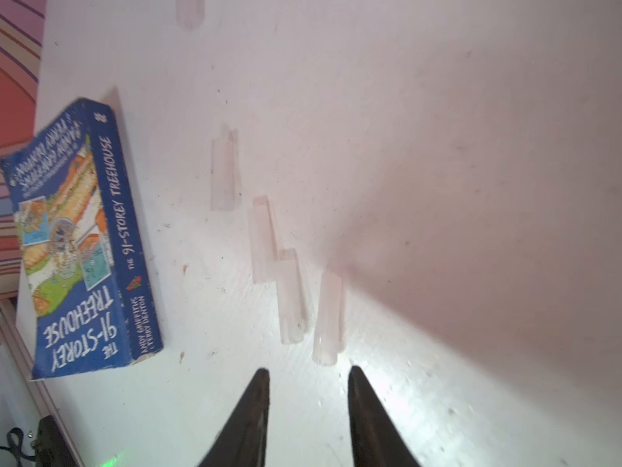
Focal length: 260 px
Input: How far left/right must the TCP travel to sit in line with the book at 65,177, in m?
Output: left: 0.205 m
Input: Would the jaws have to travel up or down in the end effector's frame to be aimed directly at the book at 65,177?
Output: up
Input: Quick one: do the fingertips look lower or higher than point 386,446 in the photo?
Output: higher
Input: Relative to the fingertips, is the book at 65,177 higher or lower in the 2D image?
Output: higher
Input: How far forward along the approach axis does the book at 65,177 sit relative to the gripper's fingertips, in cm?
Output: 14.8 cm
